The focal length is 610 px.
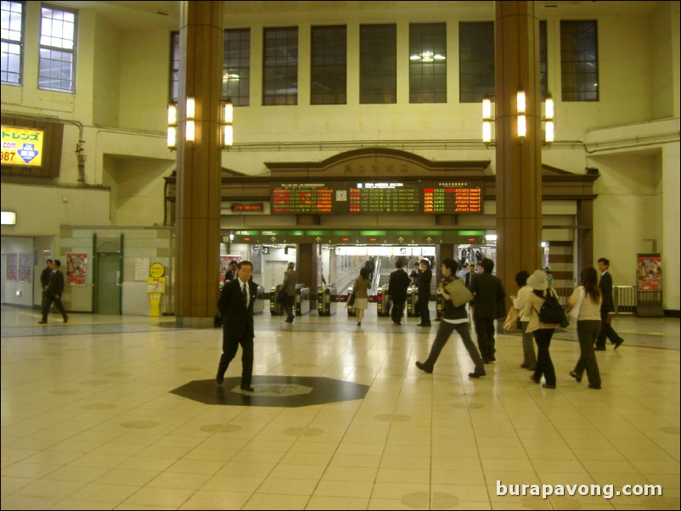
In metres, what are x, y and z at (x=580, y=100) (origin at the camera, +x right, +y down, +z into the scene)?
(8.15, -5.27, 20.86)

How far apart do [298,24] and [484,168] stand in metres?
8.36

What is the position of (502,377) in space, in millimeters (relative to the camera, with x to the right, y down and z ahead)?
(2251, 1695, 8539)

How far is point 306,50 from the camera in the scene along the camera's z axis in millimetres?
21562

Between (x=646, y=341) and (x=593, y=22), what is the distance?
45.2 feet

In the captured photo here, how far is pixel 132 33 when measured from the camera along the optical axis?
22.1 metres

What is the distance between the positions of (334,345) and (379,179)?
361 inches

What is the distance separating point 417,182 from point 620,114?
7323mm

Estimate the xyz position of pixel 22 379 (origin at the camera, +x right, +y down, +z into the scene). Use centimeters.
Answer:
(-413, 160, 797)

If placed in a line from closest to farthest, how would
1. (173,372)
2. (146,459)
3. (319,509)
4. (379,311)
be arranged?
(319,509) < (146,459) < (173,372) < (379,311)

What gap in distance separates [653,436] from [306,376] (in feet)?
14.9

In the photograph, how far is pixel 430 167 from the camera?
64.7 feet

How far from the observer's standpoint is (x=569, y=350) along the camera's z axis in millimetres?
10938

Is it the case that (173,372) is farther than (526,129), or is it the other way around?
(526,129)

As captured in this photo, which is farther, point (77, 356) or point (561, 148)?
point (561, 148)

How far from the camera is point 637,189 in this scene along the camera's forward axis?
19953 mm

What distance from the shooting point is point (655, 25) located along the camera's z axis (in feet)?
65.0

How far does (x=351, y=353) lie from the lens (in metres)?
10.7

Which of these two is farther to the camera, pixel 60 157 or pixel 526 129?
pixel 60 157

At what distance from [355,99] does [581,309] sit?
1539cm

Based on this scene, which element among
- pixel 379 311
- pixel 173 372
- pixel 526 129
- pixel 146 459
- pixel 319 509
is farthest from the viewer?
pixel 379 311

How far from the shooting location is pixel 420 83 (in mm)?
21328

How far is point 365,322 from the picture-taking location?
1623 cm
